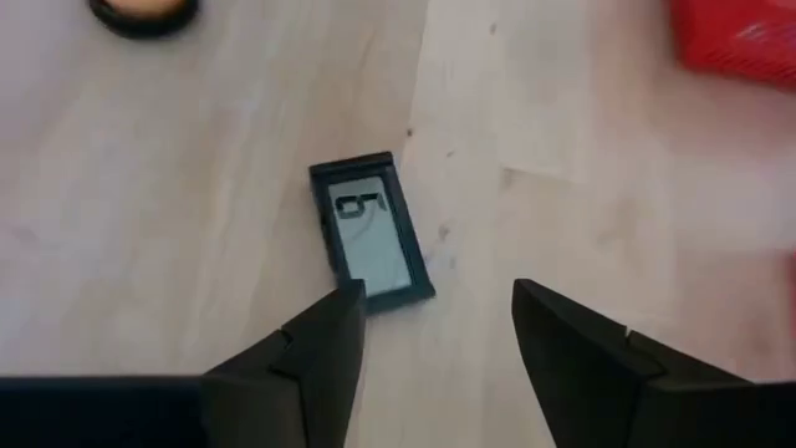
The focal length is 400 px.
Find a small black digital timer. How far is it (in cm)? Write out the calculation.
Position in the image: (371, 233)
Opposite edges: (345, 159), (392, 309)
Span in the image = √((392 − 345)² + (309 − 159)²) = 157 px
True span ≈ 6.2 cm
Distance from the camera = focal length × true span ÷ span in the image = 400 × 6.2 ÷ 157 = 15.8 cm
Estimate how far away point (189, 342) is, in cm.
14.1
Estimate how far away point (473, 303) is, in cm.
16.4
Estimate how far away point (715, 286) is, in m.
0.189
